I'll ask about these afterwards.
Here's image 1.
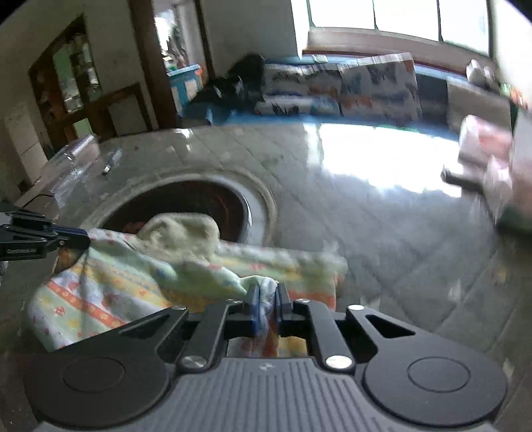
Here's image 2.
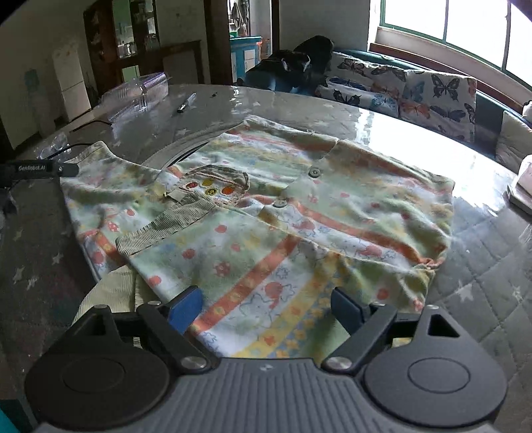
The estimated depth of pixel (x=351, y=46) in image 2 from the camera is 58.2 in.
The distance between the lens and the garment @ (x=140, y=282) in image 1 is 7.5 in.
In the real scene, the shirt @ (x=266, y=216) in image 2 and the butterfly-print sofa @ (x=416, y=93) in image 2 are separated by 67.9 in, point to point.
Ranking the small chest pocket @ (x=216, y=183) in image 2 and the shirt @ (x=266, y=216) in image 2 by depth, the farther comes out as the small chest pocket.
